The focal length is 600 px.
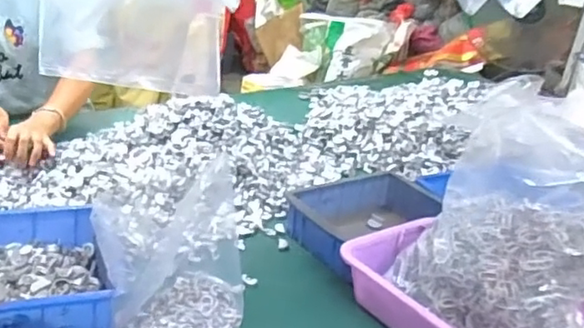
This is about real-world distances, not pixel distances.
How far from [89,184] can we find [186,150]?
7.23 inches

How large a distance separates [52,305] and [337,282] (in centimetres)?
40.2

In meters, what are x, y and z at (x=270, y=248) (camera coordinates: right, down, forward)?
(-0.035, 0.130, 0.932)

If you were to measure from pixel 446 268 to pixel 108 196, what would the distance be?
49.2 centimetres

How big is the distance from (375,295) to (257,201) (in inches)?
12.07

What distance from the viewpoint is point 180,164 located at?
98.9 cm

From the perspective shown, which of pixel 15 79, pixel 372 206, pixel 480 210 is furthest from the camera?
pixel 15 79

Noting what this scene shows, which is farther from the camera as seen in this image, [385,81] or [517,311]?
[385,81]

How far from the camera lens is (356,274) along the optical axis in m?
0.802

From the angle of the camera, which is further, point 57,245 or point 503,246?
point 57,245

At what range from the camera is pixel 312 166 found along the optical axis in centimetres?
117.0

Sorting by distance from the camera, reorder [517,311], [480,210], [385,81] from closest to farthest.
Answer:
[517,311]
[480,210]
[385,81]

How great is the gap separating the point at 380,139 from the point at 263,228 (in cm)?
41.9

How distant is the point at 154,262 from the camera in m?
0.845

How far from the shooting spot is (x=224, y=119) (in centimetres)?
111.6

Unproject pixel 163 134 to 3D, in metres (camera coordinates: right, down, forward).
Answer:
(-0.231, -0.053, 1.057)

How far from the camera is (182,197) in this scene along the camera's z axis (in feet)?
3.110

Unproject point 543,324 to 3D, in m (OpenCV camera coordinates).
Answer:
(0.266, 0.171, 0.680)

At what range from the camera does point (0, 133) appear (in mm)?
973

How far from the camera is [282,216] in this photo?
1015 mm

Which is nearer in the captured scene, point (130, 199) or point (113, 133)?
point (130, 199)

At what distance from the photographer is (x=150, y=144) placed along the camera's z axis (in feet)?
3.422

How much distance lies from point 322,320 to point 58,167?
19.83 inches
